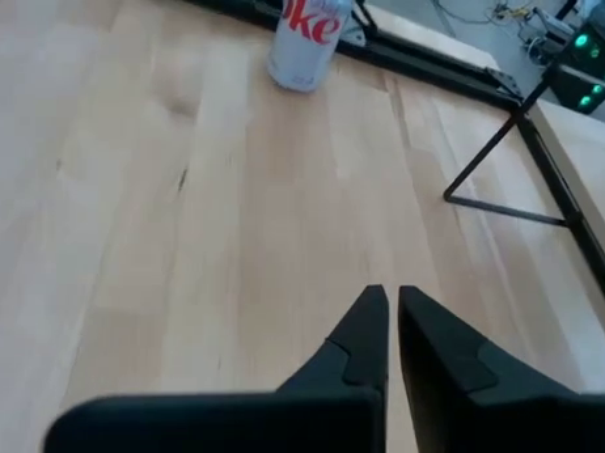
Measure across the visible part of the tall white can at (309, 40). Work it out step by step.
True size ~ 6.3 cm
Endpoints: (277, 32), (335, 48)
Size in pixels = sqrt((335 - 277)**2 + (48 - 32)**2) = 60 px
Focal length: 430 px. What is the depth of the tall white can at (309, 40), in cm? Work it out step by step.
Distance = focal length * true size / size in pixels = 430 * 6.3 / 60 = 45.1 cm
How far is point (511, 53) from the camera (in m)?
3.39
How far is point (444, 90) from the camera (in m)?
0.65
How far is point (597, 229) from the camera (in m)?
0.31
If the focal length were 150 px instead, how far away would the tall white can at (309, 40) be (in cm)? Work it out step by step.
Distance = focal length * true size / size in pixels = 150 * 6.3 / 60 = 15.8 cm
